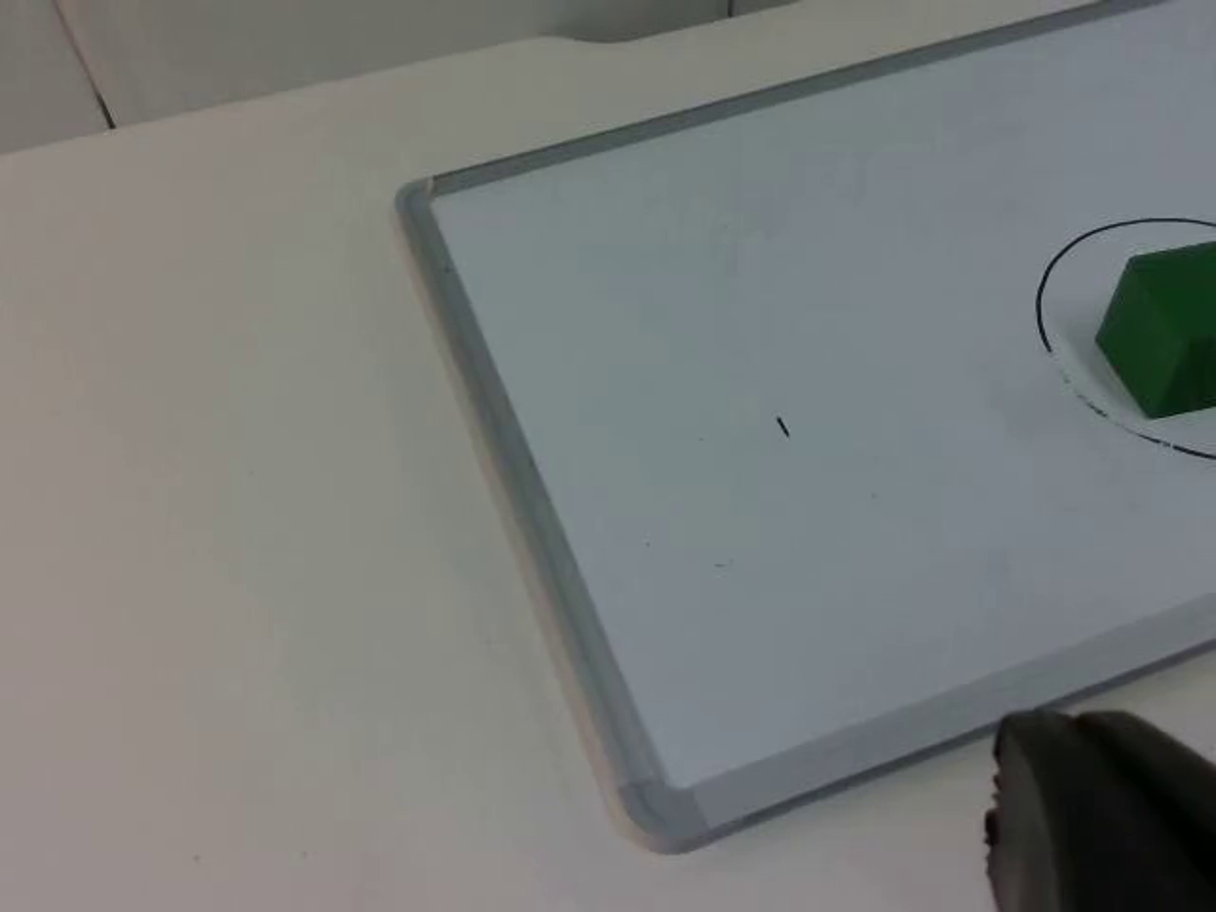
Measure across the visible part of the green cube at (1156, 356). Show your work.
True span ≈ 6.8 cm
Opposite edges: (1156, 253), (1156, 417)
Span in pixels = 417 − 253 = 164 px
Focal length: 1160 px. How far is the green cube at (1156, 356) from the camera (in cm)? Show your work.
Distance from the camera = focal length × true span ÷ span in pixels = 1160 × 6.8 ÷ 164 = 48.1 cm
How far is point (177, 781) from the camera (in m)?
0.421
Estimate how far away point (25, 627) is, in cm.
46.7
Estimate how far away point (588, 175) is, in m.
0.638
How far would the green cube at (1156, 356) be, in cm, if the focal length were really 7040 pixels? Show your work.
Distance from the camera = focal length × true span ÷ span in pixels = 7040 × 6.8 ÷ 164 = 291.9 cm
